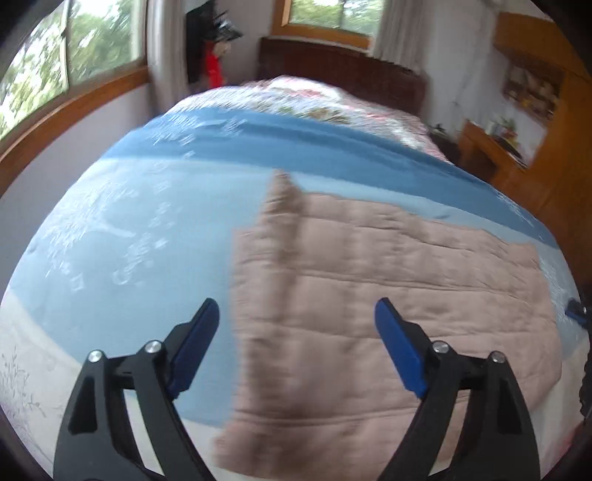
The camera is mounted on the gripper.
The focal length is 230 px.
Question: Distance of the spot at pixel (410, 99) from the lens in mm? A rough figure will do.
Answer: 1927

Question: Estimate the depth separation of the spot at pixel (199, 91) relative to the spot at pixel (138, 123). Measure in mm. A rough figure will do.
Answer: 428

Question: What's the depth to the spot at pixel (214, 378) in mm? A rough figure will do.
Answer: 152

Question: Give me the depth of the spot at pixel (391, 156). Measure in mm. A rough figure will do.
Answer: 420

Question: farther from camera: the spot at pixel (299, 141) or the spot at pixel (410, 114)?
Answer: spot at pixel (410, 114)

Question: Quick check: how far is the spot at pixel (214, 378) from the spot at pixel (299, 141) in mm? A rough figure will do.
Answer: 417

